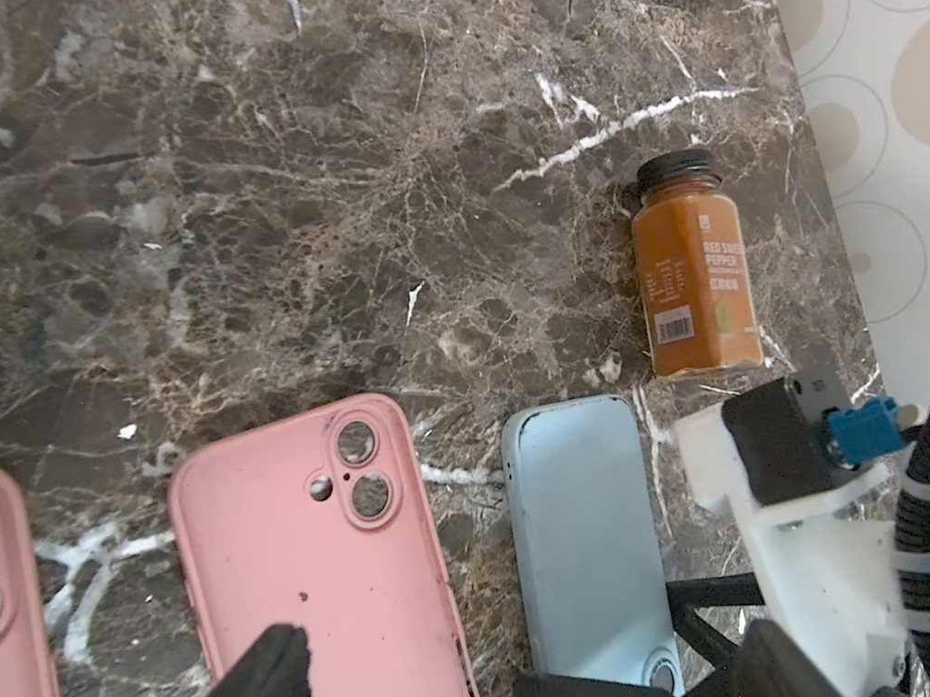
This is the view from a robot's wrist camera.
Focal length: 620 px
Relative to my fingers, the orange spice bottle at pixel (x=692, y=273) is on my right.
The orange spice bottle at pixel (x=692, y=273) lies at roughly 29.6 cm from the camera.
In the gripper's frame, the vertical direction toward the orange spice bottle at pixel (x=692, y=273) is down.
